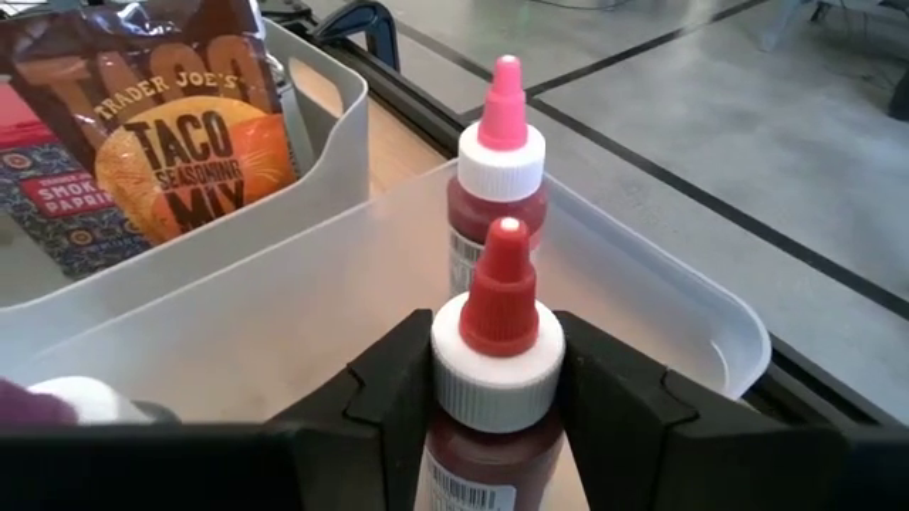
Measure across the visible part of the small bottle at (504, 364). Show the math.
Actual span ~ 2.4 cm
Edges: (434, 362), (559, 366)
Apparent span = sqrt((559 - 434)**2 + (366 - 362)**2) = 125 px
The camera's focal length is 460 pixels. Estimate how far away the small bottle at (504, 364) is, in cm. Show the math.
Distance = focal length * actual span / apparent span = 460 * 2.4 / 125 = 8.8 cm
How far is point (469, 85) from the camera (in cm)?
215.1
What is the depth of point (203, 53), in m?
0.16
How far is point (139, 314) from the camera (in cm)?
13.5
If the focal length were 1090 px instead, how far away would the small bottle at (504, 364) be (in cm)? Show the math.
Distance = focal length * actual span / apparent span = 1090 * 2.4 / 125 = 20.9 cm
